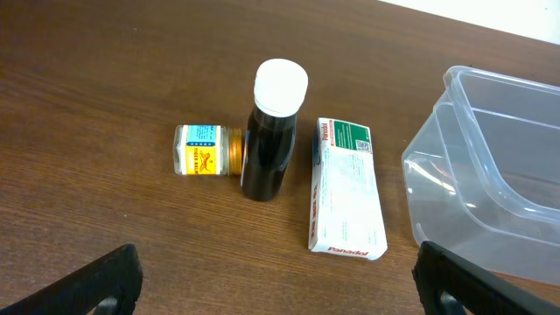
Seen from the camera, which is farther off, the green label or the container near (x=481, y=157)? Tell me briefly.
The green label.
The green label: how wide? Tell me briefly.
Approximately 3.5 cm.
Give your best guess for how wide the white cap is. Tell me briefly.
The white cap: about 2.9 cm.
